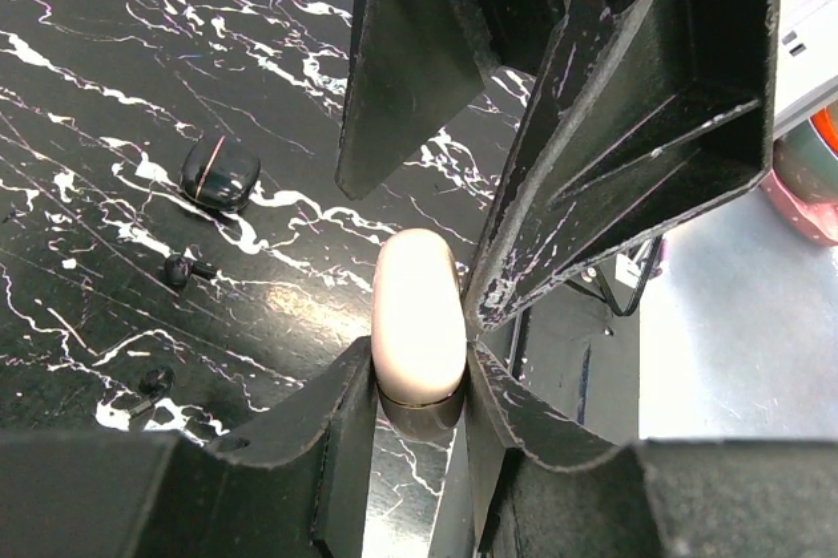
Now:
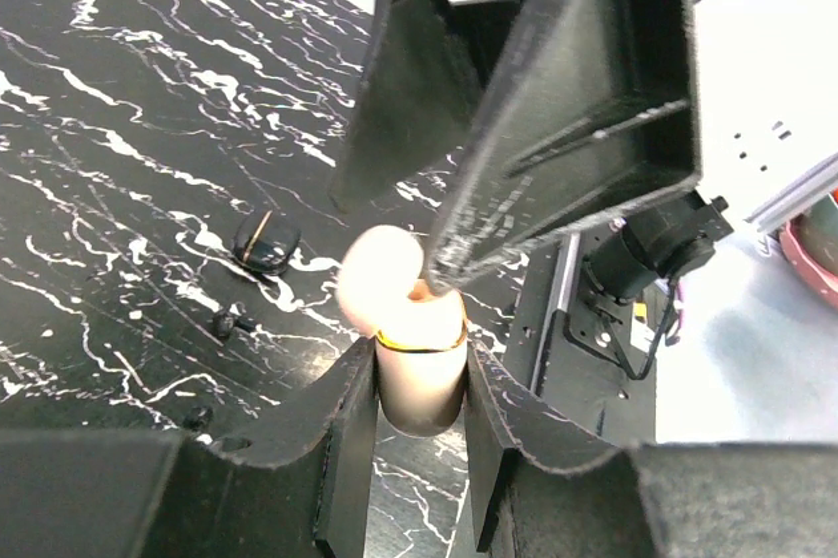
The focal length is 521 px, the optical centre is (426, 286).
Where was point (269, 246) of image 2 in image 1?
[225, 178]
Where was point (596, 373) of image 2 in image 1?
[581, 310]
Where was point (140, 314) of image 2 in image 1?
[74, 262]
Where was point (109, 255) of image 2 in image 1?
[29, 192]
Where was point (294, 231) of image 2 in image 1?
[253, 161]
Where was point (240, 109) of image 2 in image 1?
[176, 11]
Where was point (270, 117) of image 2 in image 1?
[215, 22]
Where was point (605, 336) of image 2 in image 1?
[591, 271]
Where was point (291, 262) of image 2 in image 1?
[252, 196]
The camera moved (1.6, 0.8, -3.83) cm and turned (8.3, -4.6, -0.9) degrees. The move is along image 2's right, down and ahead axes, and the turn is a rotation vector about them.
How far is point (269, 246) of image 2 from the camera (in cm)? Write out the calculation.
Same point in image 1: (225, 178)
Lens distortion: small
Without the rotation = (225, 178) rotated by (-8.3, 4.6, 0.9) degrees = (276, 254)
Shift in y = 254 - 246 = 8 px, too small to triangulate
Estimated depth ≈ 38.8 cm
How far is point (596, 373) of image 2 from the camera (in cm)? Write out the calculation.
Same point in image 1: (581, 310)
Lens distortion: small
Without the rotation = (581, 310) rotated by (-8.3, 4.6, 0.9) degrees = (630, 391)
Shift in x = 630 - 596 = 34 px
Pixels from centre = 630 - 426 = 204 px
Depth = (focal length * move right - pixels from centre * move ahead) / shift = (521 * 1.6 - 204 * (-3.83)) / 34 = (833.6 - (-781.32)) / 34 = 1614.92 / 34 = 47.5 cm
